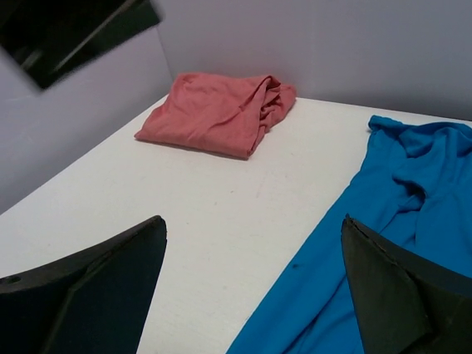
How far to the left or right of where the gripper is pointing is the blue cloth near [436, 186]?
23.4 centimetres right.
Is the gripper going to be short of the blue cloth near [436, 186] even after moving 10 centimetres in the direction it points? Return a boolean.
True
